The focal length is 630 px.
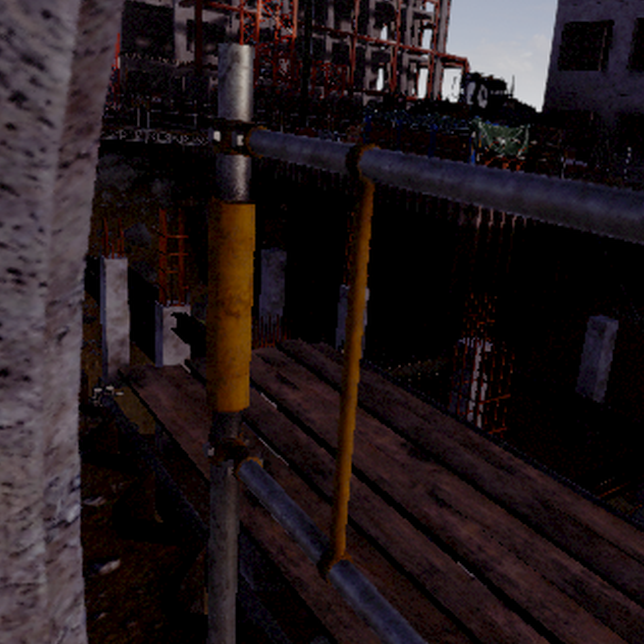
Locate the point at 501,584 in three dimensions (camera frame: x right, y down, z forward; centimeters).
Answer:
(62, 89, 209)

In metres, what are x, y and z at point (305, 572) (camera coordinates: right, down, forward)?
(-0.03, 0.82, 2.17)

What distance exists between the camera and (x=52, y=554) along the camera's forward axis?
0.74 meters

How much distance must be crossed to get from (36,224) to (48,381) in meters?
0.22

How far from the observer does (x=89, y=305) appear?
28.1 meters

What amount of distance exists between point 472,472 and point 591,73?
2973cm

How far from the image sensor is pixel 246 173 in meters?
0.96

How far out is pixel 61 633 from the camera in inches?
30.1

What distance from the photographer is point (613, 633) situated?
1.88 meters

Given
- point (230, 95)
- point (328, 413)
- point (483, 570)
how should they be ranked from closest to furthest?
point (230, 95) < point (483, 570) < point (328, 413)

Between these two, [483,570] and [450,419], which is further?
[450,419]

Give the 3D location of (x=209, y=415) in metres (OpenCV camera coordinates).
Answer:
(-0.52, 0.45, 3.33)

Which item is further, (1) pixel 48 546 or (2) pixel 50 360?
(1) pixel 48 546

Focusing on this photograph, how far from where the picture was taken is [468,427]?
330 cm

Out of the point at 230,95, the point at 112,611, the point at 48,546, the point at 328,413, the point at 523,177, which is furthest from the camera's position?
the point at 328,413

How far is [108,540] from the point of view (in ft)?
7.32

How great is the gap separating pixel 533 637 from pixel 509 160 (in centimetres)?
1814

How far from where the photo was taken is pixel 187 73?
150ft

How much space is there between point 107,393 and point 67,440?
9.71ft

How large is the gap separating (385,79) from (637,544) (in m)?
67.7

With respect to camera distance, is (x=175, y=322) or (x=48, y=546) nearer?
(x=48, y=546)

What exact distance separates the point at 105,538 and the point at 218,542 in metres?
1.25

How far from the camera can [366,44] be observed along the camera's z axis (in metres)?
53.5
